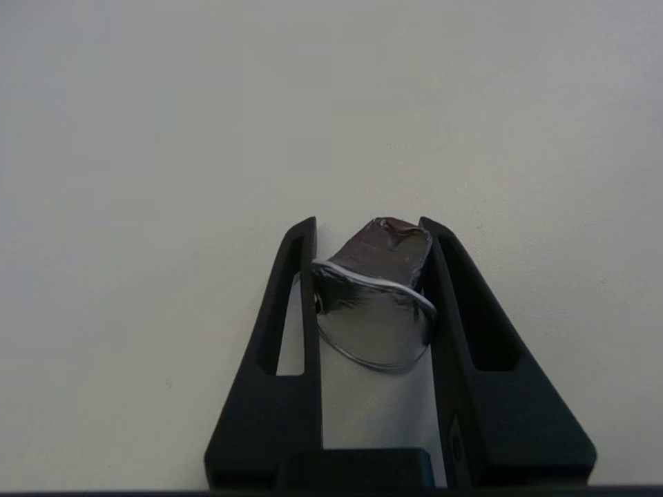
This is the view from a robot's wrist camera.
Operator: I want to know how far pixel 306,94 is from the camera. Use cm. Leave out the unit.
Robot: 15.2
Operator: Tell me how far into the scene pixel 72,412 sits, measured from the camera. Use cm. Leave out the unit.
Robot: 11.9
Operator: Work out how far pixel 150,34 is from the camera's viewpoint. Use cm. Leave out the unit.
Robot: 16.6
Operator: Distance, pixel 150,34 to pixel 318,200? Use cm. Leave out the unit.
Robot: 9.5
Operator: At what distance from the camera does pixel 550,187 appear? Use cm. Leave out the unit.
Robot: 13.3
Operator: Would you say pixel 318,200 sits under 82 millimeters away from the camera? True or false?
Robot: false
